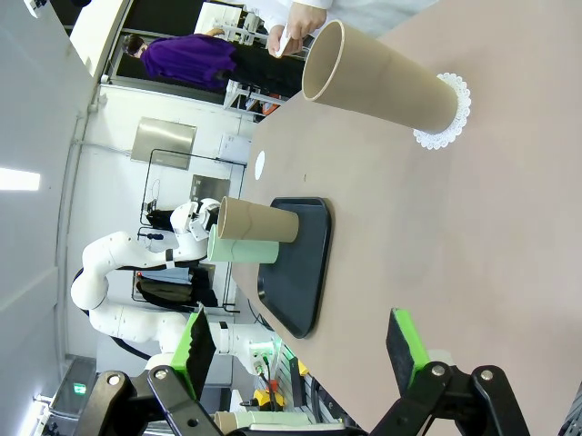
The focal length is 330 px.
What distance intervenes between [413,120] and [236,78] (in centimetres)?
238.2

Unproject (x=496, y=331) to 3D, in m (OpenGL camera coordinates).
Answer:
(0.178, -0.094, -0.247)

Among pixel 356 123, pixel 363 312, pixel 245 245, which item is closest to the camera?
pixel 363 312

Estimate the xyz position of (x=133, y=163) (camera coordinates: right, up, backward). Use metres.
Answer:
(-2.164, 0.838, -3.974)

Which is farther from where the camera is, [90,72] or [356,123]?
[90,72]

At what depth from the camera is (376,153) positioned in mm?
466

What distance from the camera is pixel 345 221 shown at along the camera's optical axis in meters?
0.521

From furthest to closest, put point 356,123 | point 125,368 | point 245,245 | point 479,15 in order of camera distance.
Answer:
point 125,368, point 245,245, point 356,123, point 479,15

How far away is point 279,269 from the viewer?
0.747 m

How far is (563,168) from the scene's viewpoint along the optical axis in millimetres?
202

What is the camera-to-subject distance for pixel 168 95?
409.8 cm

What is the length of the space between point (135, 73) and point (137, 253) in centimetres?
413.6

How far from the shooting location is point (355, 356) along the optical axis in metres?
0.441

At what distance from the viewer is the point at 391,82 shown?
27.9 centimetres

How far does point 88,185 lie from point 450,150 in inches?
179.19

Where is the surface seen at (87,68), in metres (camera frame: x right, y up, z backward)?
(-2.779, 2.115, -3.427)

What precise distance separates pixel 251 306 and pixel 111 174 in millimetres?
2523

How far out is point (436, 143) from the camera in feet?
1.146

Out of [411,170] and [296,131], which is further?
[296,131]

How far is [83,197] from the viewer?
3.756 m

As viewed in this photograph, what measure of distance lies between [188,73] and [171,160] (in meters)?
2.081

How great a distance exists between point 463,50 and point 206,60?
2.202 meters

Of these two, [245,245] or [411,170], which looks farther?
[245,245]
